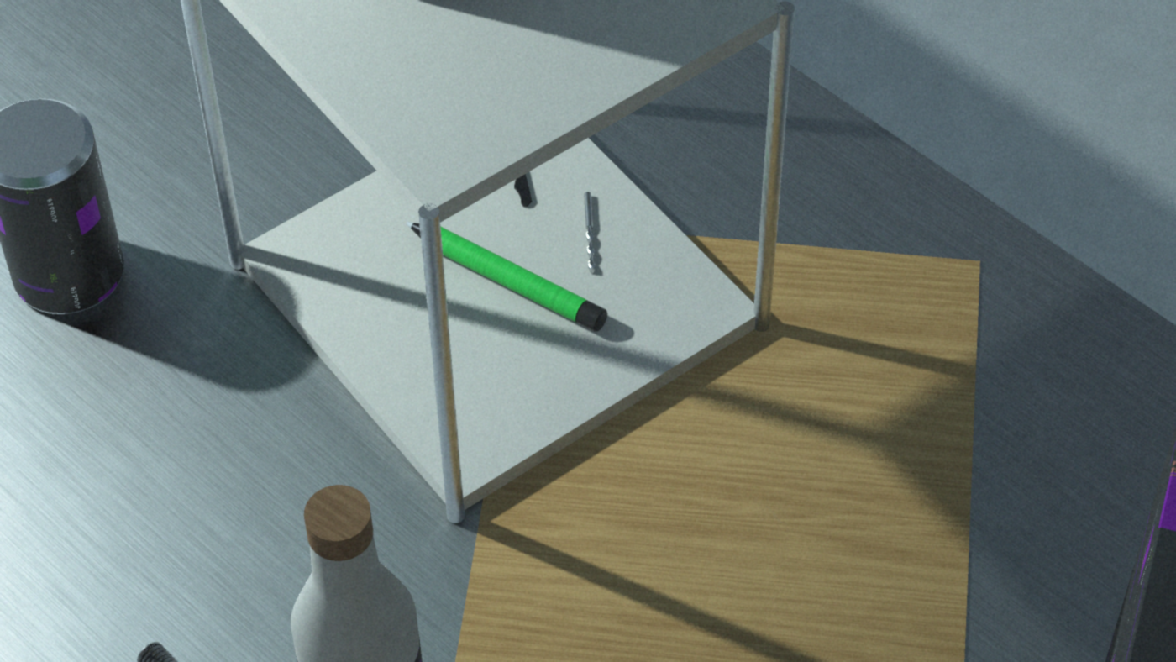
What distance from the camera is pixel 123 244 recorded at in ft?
5.149

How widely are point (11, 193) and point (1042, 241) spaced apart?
0.600m

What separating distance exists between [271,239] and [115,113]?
155mm

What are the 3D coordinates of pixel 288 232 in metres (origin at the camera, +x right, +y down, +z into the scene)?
(-0.177, -0.058, 1.556)

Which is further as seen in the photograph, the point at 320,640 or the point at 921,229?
the point at 921,229

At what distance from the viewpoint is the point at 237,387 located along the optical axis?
1505 mm

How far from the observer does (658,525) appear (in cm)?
144.6

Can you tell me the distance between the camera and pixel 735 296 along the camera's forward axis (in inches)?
60.01

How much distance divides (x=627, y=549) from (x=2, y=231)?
1.307 ft

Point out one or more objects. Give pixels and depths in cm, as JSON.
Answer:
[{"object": "can", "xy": [55, 208], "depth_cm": 146.0}]

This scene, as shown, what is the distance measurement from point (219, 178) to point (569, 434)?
0.246m

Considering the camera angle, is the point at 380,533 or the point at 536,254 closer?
the point at 380,533

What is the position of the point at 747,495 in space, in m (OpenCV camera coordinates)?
(0.088, 0.091, 1.457)

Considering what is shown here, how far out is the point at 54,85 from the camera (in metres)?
1.646

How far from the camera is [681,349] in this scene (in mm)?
1502

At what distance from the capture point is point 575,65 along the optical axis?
4.247ft

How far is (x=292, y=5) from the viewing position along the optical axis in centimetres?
132.1

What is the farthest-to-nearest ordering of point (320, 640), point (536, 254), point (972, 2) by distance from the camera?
point (972, 2) > point (536, 254) > point (320, 640)
